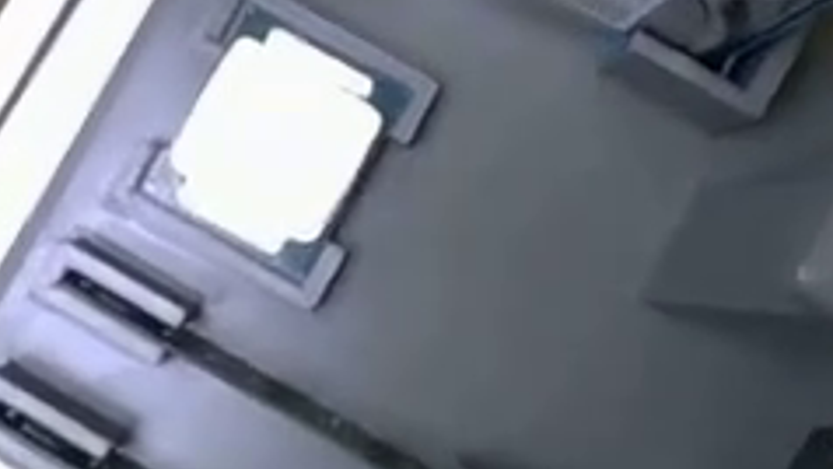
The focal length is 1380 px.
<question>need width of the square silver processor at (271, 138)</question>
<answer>4.2 cm.</answer>
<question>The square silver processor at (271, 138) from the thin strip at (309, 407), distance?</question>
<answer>6.6 cm.</answer>
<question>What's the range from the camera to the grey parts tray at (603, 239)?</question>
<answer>34.0 cm.</answer>
